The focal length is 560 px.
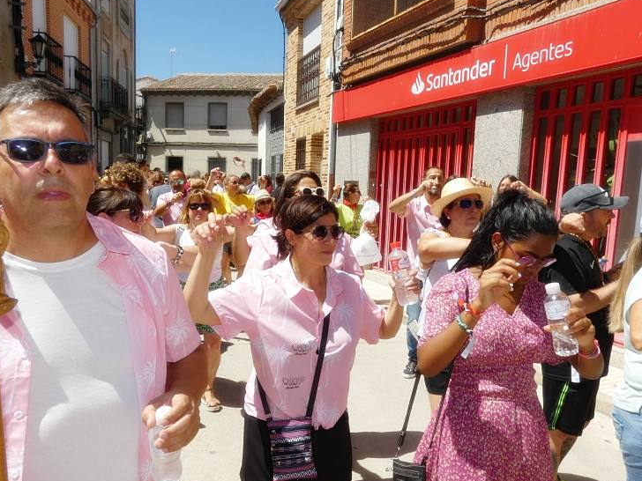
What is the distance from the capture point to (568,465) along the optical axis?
13.2 ft

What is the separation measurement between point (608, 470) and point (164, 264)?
372 cm

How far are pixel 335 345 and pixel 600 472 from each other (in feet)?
8.78

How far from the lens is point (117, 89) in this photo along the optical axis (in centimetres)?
3006

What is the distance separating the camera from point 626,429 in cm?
249

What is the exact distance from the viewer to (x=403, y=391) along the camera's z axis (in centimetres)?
549

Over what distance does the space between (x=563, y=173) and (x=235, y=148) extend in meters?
38.2

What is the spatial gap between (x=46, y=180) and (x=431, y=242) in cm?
273

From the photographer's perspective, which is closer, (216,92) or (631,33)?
(631,33)

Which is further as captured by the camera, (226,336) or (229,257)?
(229,257)

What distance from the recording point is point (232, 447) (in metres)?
4.26

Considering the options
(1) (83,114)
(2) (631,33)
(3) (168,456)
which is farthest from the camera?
(2) (631,33)

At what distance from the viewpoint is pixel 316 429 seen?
2436 mm

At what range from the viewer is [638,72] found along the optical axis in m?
6.11

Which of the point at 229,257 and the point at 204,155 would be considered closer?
the point at 229,257

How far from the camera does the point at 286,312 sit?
2491mm

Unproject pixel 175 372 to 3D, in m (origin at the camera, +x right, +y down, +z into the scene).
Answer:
(-0.45, 0.41, 1.72)

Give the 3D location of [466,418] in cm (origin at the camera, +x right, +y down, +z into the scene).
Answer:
(58, 71, 221)

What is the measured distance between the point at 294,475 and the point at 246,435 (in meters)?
0.33

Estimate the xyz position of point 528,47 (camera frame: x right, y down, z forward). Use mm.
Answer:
(2621, -2436, 7151)

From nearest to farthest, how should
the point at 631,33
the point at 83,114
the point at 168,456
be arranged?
the point at 168,456
the point at 83,114
the point at 631,33

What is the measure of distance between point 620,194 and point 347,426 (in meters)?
5.00

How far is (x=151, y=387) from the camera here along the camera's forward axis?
62.9 inches
